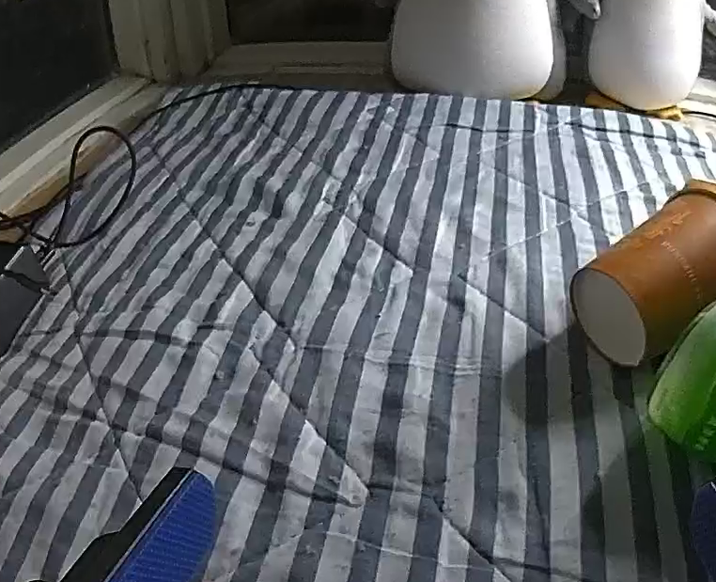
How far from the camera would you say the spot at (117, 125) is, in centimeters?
55.2 cm
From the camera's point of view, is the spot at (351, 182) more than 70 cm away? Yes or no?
no
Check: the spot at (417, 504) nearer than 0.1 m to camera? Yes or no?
no
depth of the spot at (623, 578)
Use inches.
6.9 in
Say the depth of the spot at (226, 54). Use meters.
0.711 m
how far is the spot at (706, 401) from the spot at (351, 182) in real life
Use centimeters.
29.1 cm
